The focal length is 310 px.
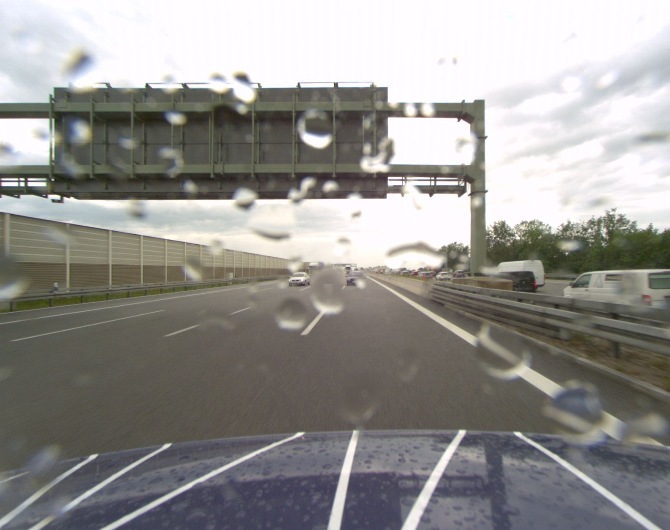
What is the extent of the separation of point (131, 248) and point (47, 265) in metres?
8.53

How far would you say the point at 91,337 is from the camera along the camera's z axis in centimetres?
908

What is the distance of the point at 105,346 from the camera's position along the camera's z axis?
310 inches

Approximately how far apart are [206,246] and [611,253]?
8379 cm

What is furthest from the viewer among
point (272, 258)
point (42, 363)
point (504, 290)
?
point (272, 258)

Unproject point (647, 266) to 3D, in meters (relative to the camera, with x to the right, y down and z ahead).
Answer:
(64.68, 0.24, 60.14)

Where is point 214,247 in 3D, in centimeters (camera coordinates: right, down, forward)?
(-1791, -250, 4889)

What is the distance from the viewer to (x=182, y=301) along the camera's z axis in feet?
65.5

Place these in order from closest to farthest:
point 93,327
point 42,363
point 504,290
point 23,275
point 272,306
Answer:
point 42,363 → point 93,327 → point 504,290 → point 272,306 → point 23,275

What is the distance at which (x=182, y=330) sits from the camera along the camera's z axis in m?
9.71

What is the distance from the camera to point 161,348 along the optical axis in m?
7.35

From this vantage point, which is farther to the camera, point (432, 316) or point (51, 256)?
point (51, 256)

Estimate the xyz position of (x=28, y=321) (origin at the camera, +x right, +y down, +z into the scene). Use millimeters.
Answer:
(-11898, 2223, 13151)

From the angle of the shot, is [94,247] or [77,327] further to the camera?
[94,247]

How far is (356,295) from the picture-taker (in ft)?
65.4

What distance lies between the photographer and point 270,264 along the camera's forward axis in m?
79.2

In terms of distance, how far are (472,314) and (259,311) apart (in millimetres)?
8466

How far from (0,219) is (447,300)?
2660 centimetres

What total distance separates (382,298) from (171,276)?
2965cm

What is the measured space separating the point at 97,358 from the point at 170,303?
12.3 meters

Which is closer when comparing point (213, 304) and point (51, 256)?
point (213, 304)

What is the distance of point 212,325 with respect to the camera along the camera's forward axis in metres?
10.4

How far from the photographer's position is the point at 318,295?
20.7 metres
